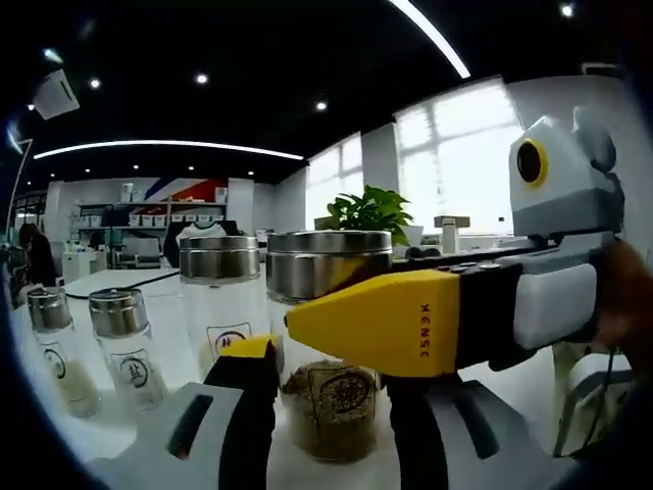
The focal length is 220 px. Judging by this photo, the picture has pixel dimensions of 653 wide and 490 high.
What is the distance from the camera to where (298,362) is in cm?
7.7

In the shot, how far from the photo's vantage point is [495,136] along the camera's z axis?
5.134ft

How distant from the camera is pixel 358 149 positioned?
10.578 feet

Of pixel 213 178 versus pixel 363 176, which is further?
pixel 213 178

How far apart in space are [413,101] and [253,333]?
3111mm

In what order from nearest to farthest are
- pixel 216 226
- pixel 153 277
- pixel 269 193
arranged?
pixel 153 277, pixel 216 226, pixel 269 193

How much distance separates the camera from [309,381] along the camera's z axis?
0.247 feet

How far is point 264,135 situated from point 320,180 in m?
1.439

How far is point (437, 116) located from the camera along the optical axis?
2.089 m

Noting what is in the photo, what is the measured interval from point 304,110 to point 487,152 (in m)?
2.685

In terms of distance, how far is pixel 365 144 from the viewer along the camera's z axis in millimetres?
3018

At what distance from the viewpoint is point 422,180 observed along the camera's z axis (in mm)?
2360

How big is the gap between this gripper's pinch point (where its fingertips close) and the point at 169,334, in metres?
0.235

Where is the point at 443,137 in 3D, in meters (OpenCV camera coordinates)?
(1.305, -1.249, 2.077)

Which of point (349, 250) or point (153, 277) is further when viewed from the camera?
point (153, 277)

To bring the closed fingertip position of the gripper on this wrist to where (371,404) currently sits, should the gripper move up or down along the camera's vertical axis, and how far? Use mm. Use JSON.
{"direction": "down", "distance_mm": 26}

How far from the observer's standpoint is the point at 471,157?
1.836m

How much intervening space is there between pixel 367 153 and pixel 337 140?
0.873 meters

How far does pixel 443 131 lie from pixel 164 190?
5687 mm

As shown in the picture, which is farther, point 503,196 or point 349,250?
point 503,196

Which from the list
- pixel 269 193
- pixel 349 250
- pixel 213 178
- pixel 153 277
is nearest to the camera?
pixel 349 250

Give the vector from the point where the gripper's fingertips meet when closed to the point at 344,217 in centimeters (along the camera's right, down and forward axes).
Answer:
(5.6, -16.9, 89.6)

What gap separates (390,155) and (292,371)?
117.18 inches

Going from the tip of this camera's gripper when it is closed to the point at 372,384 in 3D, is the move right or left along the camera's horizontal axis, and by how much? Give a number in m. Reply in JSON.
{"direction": "right", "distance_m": 0.020}

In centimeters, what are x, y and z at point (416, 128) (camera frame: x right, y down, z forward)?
(108.5, -148.7, 234.7)

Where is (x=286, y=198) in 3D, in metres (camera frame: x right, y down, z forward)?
(-1.166, -1.098, 5.161)

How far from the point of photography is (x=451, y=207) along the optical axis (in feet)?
6.881
